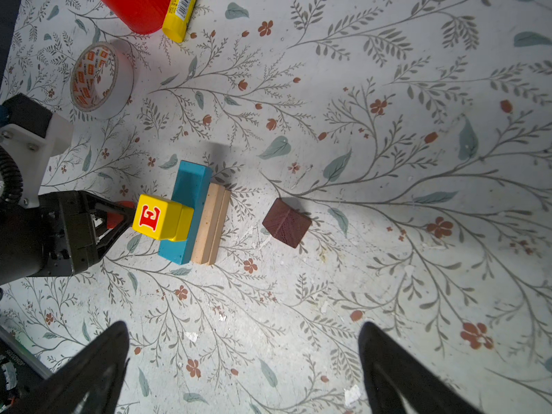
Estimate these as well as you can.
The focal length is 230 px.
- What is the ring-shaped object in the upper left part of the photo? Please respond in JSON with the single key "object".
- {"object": "roll of tape"}
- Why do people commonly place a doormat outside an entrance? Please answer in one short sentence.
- It allows people to wipe dirt from their shoes before entering.
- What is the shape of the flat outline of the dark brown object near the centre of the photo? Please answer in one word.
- Square
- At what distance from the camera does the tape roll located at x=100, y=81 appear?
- 30 centimeters
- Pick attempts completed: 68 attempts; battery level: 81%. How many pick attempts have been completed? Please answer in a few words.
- 68 attempts
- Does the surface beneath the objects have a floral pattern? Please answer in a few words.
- Yes, it does.
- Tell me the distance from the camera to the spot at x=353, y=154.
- 22 centimeters
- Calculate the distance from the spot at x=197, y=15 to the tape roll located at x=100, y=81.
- 17 centimeters
